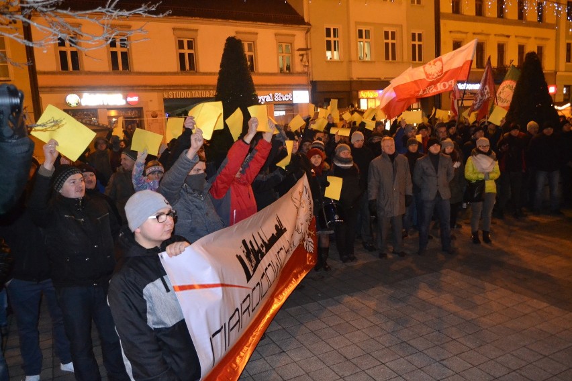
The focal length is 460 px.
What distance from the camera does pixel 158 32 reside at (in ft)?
78.3

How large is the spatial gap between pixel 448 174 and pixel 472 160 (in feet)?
2.15

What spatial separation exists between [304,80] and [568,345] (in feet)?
81.3

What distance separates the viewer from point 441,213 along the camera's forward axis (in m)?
7.94

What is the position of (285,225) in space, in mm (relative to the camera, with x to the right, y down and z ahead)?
(-4, 416, 5395)

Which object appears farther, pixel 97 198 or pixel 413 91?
pixel 413 91

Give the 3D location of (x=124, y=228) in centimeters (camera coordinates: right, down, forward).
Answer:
(-108, 25, 306)

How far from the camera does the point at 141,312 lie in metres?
2.70

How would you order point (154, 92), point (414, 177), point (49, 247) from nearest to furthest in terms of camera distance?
point (49, 247) → point (414, 177) → point (154, 92)

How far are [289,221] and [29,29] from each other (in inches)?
604

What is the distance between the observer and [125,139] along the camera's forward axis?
12.6 m

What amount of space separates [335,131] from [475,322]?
5.78 meters

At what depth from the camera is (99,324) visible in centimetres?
398

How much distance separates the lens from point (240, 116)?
562cm

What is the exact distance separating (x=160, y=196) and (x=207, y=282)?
0.67 metres

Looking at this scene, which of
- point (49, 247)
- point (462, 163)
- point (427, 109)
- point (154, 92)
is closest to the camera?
point (49, 247)

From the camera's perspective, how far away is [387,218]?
782cm

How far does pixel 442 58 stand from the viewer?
423 inches

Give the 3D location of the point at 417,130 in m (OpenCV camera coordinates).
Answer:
(3.52, -1.60, 12.21)

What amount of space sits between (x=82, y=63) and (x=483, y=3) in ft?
90.2

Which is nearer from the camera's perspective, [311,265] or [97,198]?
[97,198]

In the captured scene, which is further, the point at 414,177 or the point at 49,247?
the point at 414,177

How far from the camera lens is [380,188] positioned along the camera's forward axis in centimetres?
779
